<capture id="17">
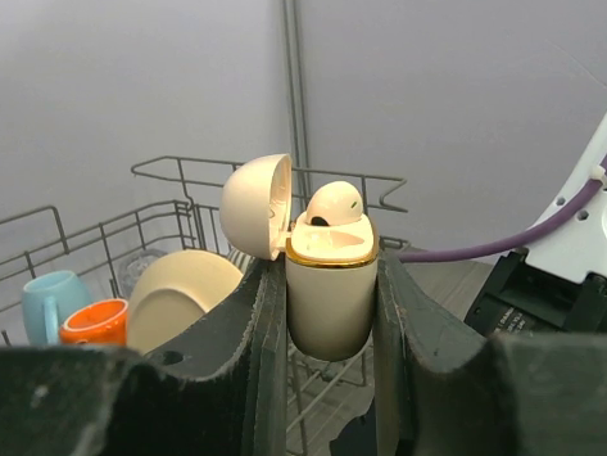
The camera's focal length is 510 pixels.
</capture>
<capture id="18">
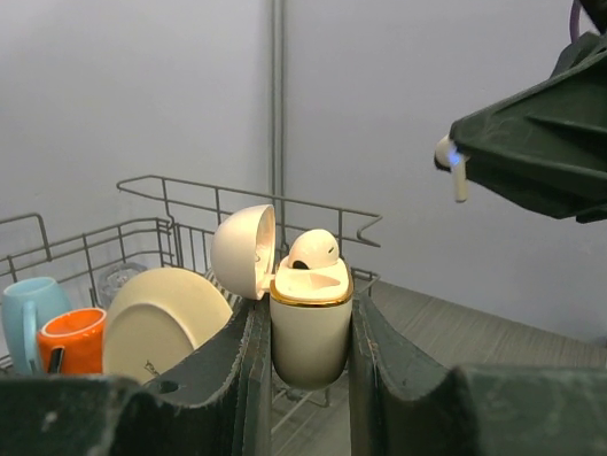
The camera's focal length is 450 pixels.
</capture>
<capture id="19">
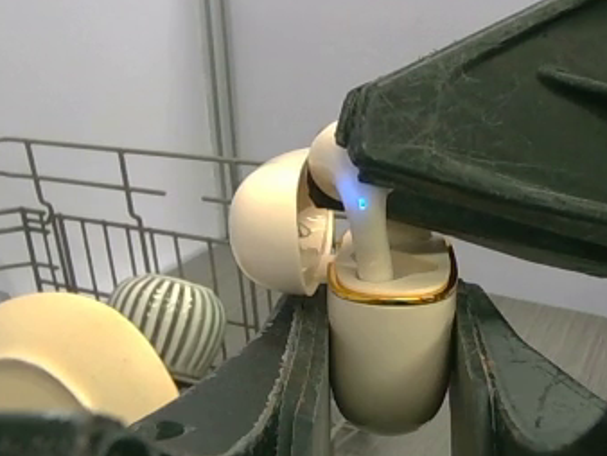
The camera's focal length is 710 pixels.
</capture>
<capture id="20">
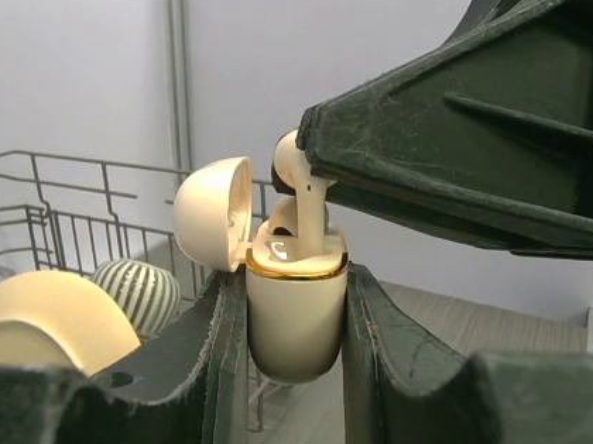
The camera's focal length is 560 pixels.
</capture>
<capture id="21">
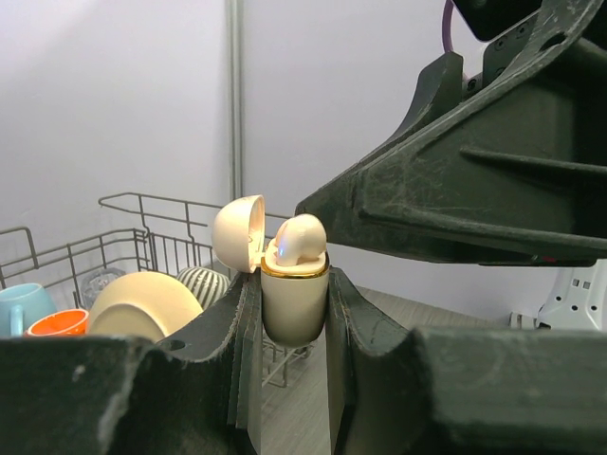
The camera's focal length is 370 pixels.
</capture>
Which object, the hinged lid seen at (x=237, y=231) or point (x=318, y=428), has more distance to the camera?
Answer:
point (x=318, y=428)
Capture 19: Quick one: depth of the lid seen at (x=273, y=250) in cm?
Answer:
12.3 cm
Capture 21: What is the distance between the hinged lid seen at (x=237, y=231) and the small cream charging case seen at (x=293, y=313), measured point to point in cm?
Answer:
3.0 cm
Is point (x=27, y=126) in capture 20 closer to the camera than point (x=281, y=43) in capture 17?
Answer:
yes
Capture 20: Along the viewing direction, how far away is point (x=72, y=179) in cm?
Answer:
83.7 cm
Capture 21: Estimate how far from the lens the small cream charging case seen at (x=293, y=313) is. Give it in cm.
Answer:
11.5 cm
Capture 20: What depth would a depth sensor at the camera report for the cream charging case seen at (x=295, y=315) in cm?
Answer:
11.6 cm
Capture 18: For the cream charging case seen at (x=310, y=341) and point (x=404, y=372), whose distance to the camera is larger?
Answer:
the cream charging case seen at (x=310, y=341)
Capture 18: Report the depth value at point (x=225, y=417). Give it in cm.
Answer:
6.3 cm
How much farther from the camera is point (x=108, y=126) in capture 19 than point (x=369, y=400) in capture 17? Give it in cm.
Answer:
30.5 cm
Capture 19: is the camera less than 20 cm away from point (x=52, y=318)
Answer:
no
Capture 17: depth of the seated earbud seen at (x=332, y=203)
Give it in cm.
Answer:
13.0 cm
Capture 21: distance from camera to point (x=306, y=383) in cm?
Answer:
56.3 cm
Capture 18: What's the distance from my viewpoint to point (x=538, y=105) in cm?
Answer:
19.8 cm
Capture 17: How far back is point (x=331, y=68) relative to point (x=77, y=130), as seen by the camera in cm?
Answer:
26.5 cm
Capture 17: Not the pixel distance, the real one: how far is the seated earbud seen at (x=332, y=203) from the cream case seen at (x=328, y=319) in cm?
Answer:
3.0 cm
